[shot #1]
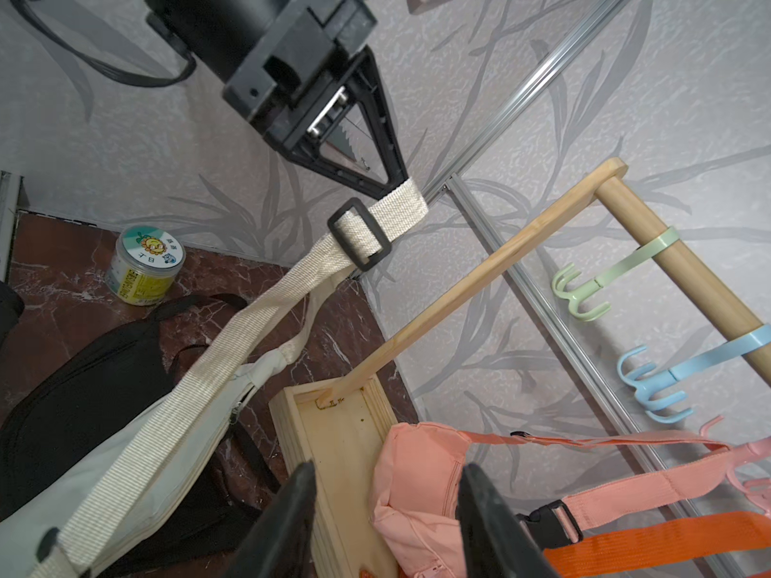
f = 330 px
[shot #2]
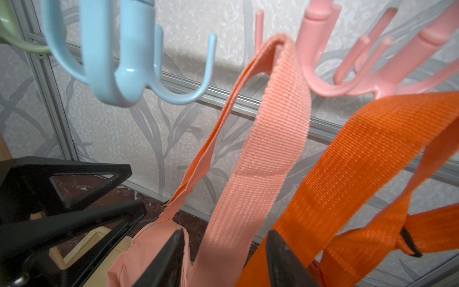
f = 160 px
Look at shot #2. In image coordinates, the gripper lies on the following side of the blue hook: right.
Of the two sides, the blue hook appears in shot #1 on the right.
